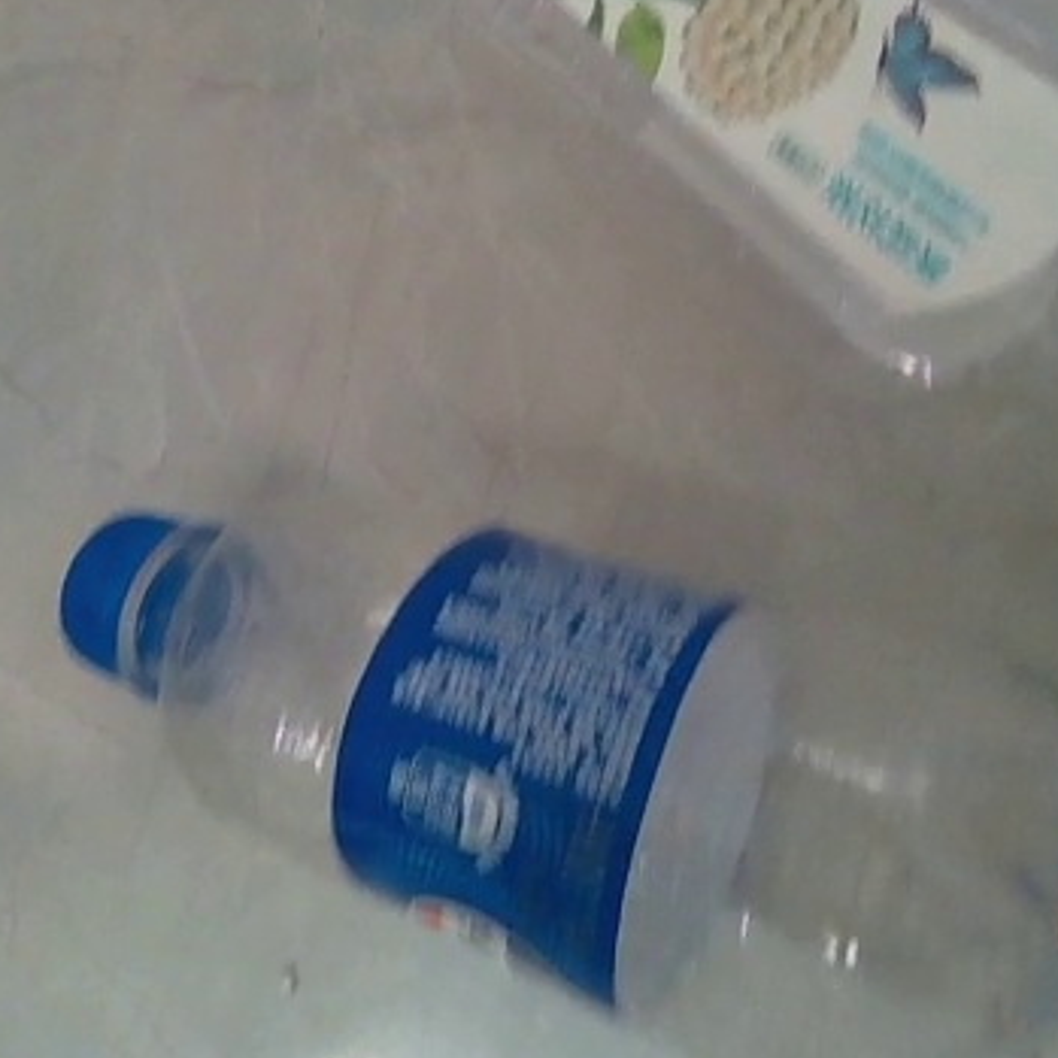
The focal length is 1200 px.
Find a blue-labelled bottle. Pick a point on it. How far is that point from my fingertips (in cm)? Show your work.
Where the fingertips would meet: at (474, 880), depth ~ 9.3 cm
Blue-labelled bottle: at (783, 838), depth ~ 18.4 cm
Ahead = object depth - fingertip depth = 18.4 - 9.3 = 9.1 cm
Right of the fingertips ~ 4.9 cm
Down from the fingertips ~ 2.8 cm
Total distance = sqrt(ahead**2 + right**2 + down**2) = sqrt(9.1**2 + 4.9**2 + 2.8**2) = 10.7 cm
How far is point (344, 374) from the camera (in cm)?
23.9
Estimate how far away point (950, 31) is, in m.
0.145
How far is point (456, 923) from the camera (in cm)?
15.4
